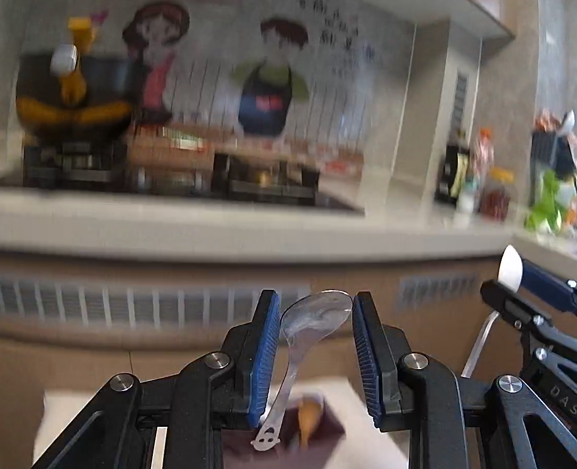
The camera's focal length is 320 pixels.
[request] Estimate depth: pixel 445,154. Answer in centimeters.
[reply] 100.2 cm.
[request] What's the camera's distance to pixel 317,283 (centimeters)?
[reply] 51.6 cm.
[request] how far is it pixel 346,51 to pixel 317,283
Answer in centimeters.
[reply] 84.6 cm.
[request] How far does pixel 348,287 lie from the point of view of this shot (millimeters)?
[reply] 543 mm.
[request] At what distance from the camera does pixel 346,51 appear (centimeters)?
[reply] 95.7 cm.
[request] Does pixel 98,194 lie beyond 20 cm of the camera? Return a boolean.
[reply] True
